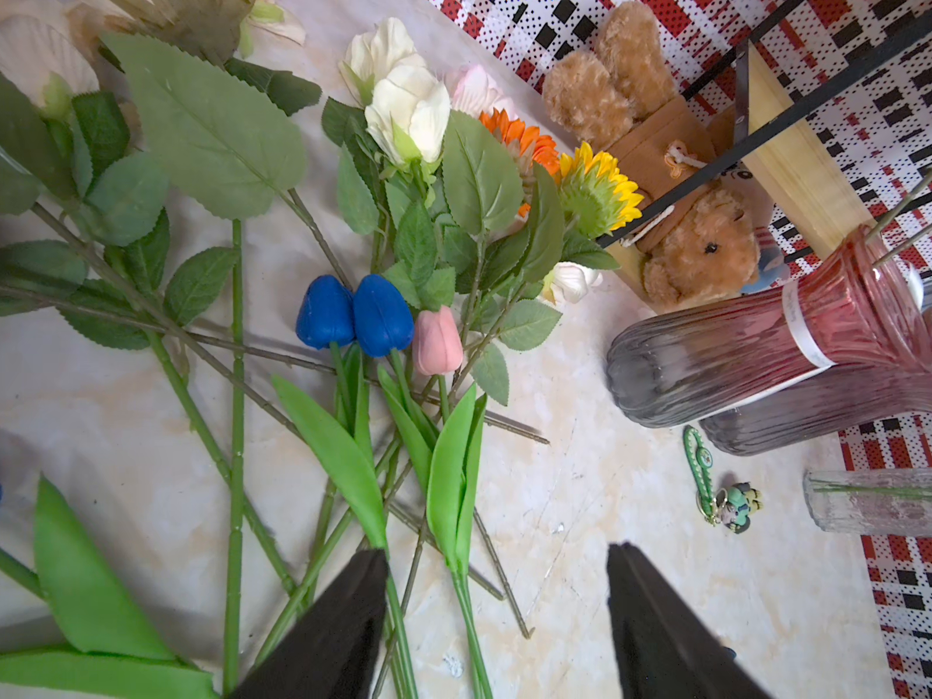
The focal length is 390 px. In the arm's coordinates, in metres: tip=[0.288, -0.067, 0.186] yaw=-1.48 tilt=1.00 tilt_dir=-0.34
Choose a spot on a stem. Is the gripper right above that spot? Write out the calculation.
Stem: at (231, 651)
Going straight down, the gripper lands at: (337, 543)
Error right in the image ~ -0.042 m
Error up in the image ~ -0.041 m
Image right, in the arm's axes = (cos(yaw), sin(yaw)) = (cos(-1.48), sin(-1.48)) = (0.091, -0.996)
Image up, in the arm's axes = (-sin(yaw), cos(yaw)) = (0.996, 0.091)
Move = error right * image right + error up * image up = -0.042 * (0.091, -0.996) + (-0.041) * (0.996, 0.091) = (-0.045, 0.038) m
New position = tip + move = (0.288, -0.067) + (-0.045, 0.038) = (0.243, -0.029) m
Distance to move = sqrt((-0.045)**2 + 0.038**2) = 0.059 m
Lined up (within 0.02 m)? 0.059 >= 0.02, so no
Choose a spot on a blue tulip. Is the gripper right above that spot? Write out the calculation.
Blue tulip: at (382, 316)
Going straight down, the gripper lands at: (337, 543)
Error right in the image ~ -0.001 m
Error up in the image ~ 0.116 m
Image right, in the arm's axes = (cos(yaw), sin(yaw)) = (cos(-1.48), sin(-1.48)) = (0.091, -0.996)
Image up, in the arm's axes = (-sin(yaw), cos(yaw)) = (0.996, 0.091)
Move = error right * image right + error up * image up = -0.001 * (0.091, -0.996) + 0.116 * (0.996, 0.091) = (0.115, 0.012) m
New position = tip + move = (0.288, -0.067) + (0.115, 0.012) = (0.403, -0.055) m
Distance to move = sqrt(0.115**2 + 0.012**2) = 0.116 m
Lined up (within 0.02 m)? 0.116 >= 0.02, so no
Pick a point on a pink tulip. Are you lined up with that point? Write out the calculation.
Pink tulip: at (437, 345)
Going straight down, the gripper lands at: (337, 543)
Error right in the image ~ 0.038 m
Error up in the image ~ 0.109 m
Image right, in the arm's axes = (cos(yaw), sin(yaw)) = (cos(-1.48), sin(-1.48)) = (0.091, -0.996)
Image up, in the arm's axes = (-sin(yaw), cos(yaw)) = (0.996, 0.091)
Move = error right * image right + error up * image up = 0.038 * (0.091, -0.996) + 0.109 * (0.996, 0.091) = (0.112, -0.028) m
New position = tip + move = (0.288, -0.067) + (0.112, -0.028) = (0.400, -0.095) m
Distance to move = sqrt(0.112**2 + (-0.028)**2) = 0.115 m
Lined up (within 0.02 m)? 0.115 >= 0.02, so no
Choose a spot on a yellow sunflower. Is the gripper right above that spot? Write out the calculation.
Yellow sunflower: at (600, 197)
Going straight down, the gripper lands at: (337, 543)
Error right in the image ~ 0.167 m
Error up in the image ~ 0.257 m
Image right, in the arm's axes = (cos(yaw), sin(yaw)) = (cos(-1.48), sin(-1.48)) = (0.091, -0.996)
Image up, in the arm's axes = (-sin(yaw), cos(yaw)) = (0.996, 0.091)
Move = error right * image right + error up * image up = 0.167 * (0.091, -0.996) + 0.257 * (0.996, 0.091) = (0.271, -0.143) m
New position = tip + move = (0.288, -0.067) + (0.271, -0.143) = (0.559, -0.210) m
Distance to move = sqrt(0.271**2 + (-0.143)**2) = 0.306 m
Lined up (within 0.02 m)? 0.306 >= 0.02, so no
